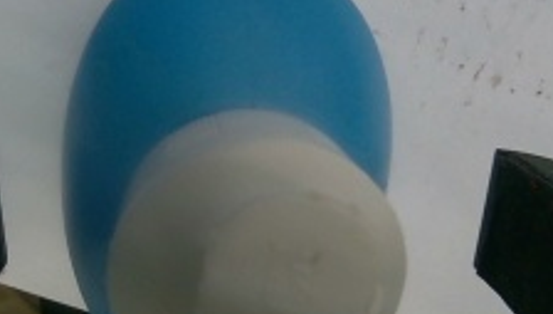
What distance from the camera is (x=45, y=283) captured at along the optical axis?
252mm

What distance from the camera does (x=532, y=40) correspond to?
0.26 m

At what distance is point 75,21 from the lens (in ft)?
0.70

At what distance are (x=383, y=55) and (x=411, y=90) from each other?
0.02m

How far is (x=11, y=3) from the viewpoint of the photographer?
20.6 cm

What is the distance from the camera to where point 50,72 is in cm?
21.9

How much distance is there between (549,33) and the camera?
25.7 cm

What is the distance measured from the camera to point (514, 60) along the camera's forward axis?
0.26 metres

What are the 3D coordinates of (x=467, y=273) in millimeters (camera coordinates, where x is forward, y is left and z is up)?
(296, -95, -59)

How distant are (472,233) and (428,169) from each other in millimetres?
45

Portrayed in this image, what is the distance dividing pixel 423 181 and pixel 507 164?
17.8 centimetres

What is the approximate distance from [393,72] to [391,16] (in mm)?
25

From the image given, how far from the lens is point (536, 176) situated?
91 millimetres

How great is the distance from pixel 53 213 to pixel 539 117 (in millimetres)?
231

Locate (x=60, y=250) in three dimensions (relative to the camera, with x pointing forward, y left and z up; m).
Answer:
(0.248, 0.104, -0.046)

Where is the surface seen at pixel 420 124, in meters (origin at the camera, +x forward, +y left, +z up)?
(0.260, -0.065, 0.015)

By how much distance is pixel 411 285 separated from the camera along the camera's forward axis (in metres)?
0.29
